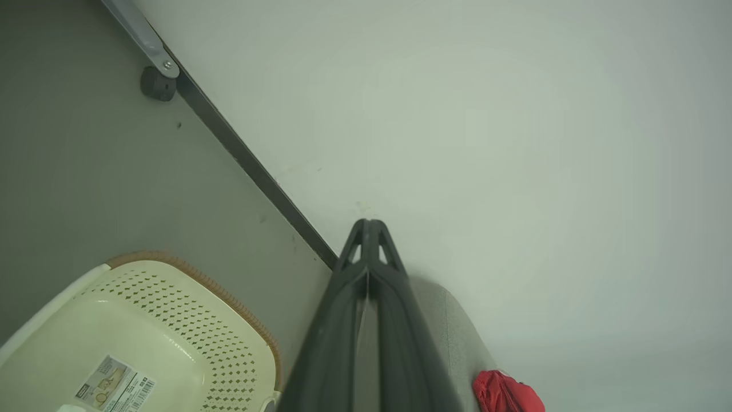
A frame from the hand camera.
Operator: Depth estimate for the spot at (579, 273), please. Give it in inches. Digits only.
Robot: 27.3
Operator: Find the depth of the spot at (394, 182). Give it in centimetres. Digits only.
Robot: 62.1
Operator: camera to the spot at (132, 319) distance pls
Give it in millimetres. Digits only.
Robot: 374
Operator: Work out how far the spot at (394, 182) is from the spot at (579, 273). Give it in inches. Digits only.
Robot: 21.0
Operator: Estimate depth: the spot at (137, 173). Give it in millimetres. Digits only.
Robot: 449
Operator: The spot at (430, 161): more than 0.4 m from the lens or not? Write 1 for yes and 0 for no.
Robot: 1
